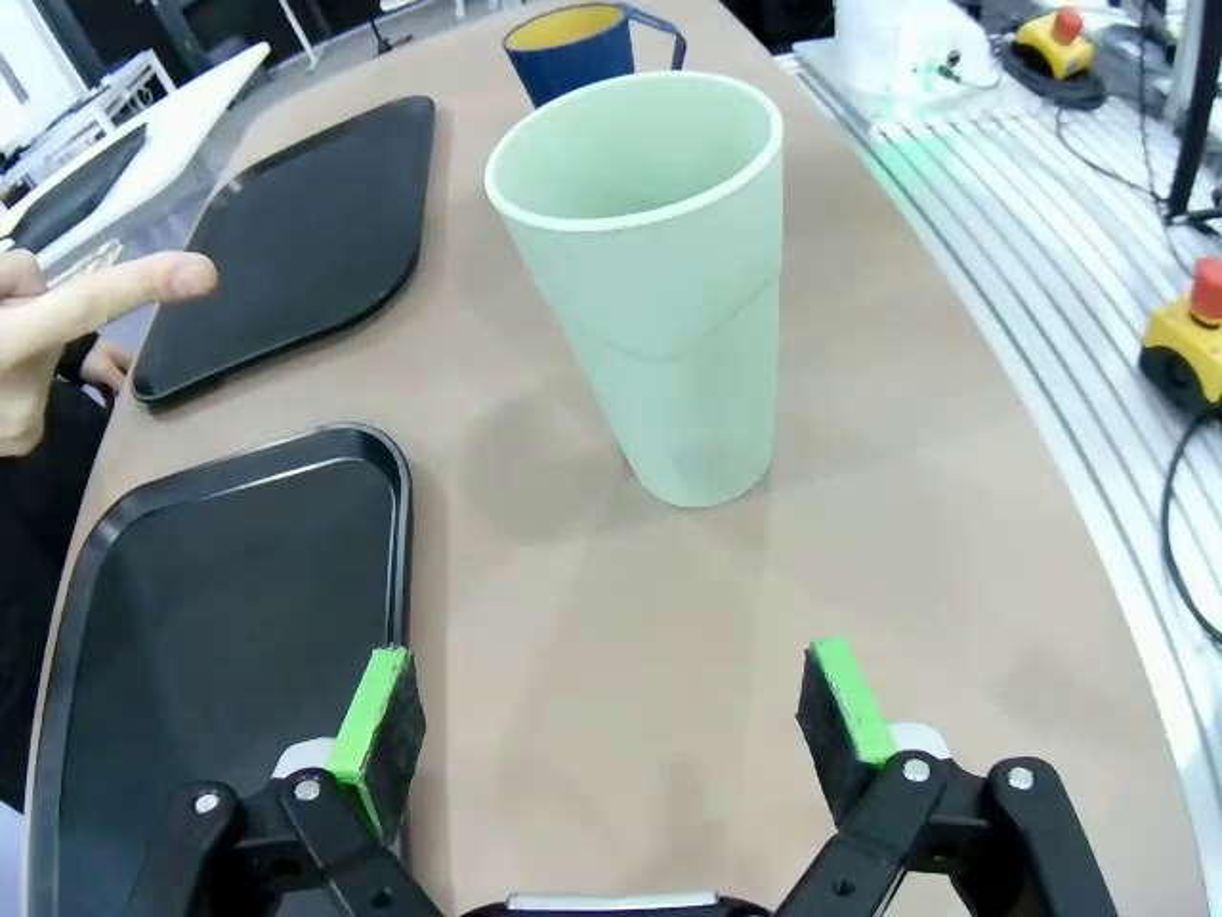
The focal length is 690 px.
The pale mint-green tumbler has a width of 72 millimeters.
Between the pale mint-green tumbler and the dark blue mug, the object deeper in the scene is the dark blue mug.
